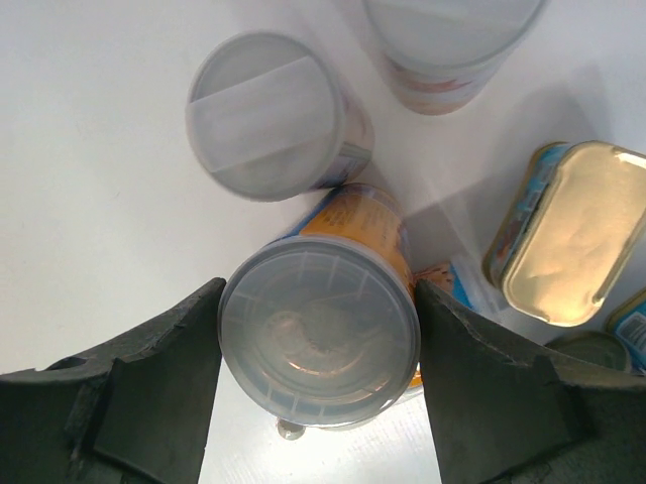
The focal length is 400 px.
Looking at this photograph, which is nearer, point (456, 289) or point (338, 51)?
point (456, 289)

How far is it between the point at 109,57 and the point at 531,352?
33.7cm

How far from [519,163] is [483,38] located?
133 millimetres

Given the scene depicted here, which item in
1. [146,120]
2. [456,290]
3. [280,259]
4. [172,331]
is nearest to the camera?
[172,331]

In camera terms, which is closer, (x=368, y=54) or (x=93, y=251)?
(x=368, y=54)

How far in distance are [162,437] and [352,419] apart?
0.206ft

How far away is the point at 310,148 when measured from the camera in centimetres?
15.2

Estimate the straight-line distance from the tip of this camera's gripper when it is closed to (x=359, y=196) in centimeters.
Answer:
9.6

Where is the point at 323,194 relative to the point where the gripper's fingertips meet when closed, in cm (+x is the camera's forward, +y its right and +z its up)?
(12.4, 0.0, 5.0)

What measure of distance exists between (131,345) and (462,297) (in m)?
0.164

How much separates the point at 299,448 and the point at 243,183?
0.247m

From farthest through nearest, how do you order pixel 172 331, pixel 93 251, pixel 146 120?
1. pixel 93 251
2. pixel 146 120
3. pixel 172 331

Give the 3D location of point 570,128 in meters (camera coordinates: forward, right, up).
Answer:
(0.236, 0.148, 0.069)

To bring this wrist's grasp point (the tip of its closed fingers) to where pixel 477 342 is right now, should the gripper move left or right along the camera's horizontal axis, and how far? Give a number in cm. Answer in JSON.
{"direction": "right", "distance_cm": 3.6}

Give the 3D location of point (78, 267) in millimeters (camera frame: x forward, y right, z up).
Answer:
(333, -211, -22)

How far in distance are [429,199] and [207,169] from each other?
154mm

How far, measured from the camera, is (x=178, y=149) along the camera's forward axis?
294mm

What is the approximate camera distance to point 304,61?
0.147 metres

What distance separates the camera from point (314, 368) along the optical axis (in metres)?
0.125

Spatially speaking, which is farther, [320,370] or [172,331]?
[320,370]

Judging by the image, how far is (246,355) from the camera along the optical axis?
0.128 meters

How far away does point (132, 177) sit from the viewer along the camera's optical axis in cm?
30.7

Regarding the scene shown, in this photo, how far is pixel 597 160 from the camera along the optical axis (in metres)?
0.192

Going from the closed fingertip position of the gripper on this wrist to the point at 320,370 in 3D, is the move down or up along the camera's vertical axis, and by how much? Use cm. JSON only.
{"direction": "down", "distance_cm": 2.4}

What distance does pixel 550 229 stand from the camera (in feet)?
0.661

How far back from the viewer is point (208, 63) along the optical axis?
15.4cm

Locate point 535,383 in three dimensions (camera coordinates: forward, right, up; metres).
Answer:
(0.065, 0.035, -0.024)
